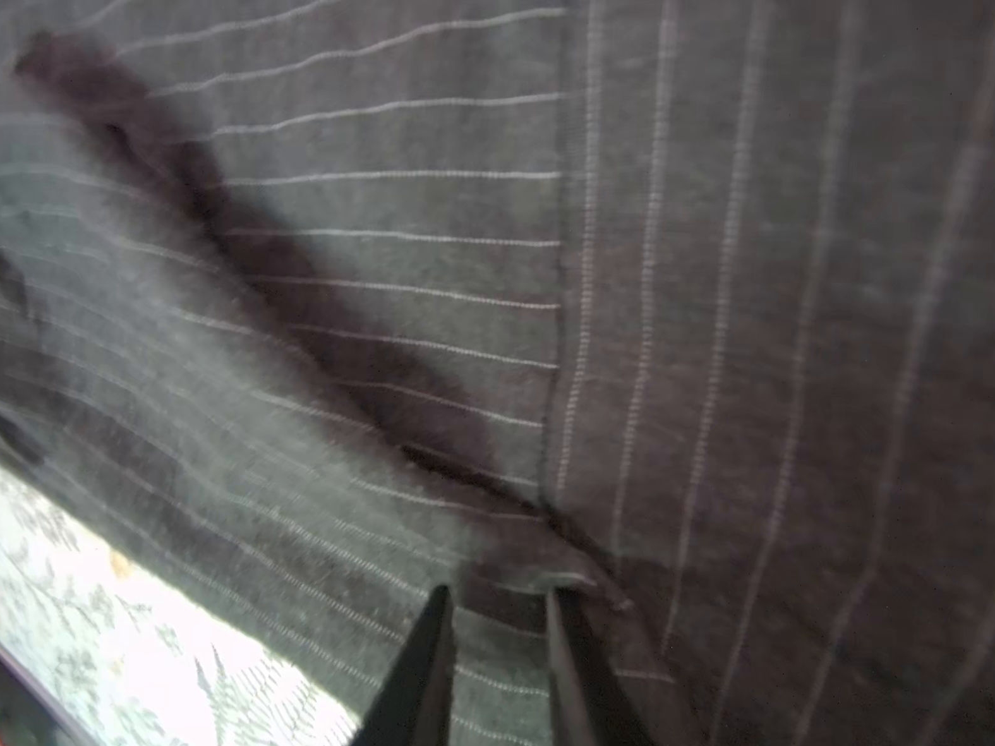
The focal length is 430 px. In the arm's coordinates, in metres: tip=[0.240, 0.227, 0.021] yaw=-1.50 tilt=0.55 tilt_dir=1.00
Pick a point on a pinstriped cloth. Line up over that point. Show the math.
Pinstriped cloth: at (505, 298)
Spot straight below the gripper: (503, 602)
Gap right in the image ≈ 0.000 m
Gap up in the image ≈ 0.064 m
Image right, in the arm's axes = (cos(yaw), sin(yaw)) = (cos(-1.50), sin(-1.50)) = (0.071, -0.997)
Image up, in the arm's axes = (-sin(yaw), cos(yaw)) = (0.997, 0.071)
Move = gap right × image right + gap up × image up = 0.000 × (0.071, -0.997) + 0.064 × (0.997, 0.071) = (0.064, 0.005) m
Goal = tip + move = (0.240, 0.227) + (0.064, 0.005) = (0.304, 0.232) m
Distance to move = √(0.064² + 0.005²) = 0.064 m
Already lined up (within 0.02 m)? 0.064 ≥ 0.02, so no
